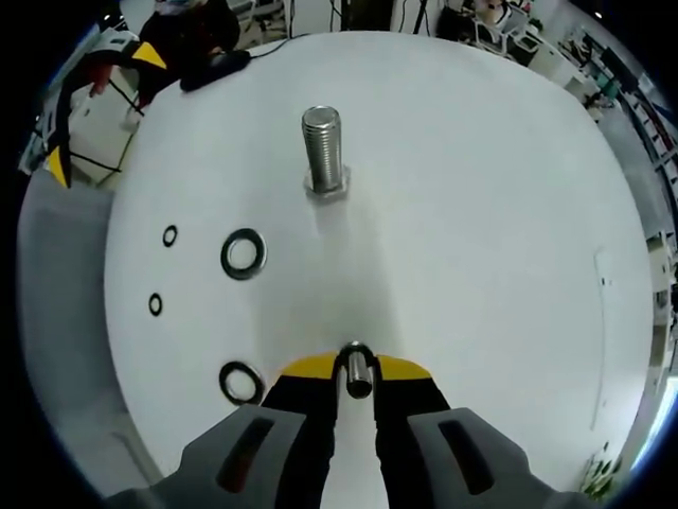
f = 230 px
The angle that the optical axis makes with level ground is 76 deg.
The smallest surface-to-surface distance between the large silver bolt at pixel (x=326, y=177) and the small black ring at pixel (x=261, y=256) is 0.04m.
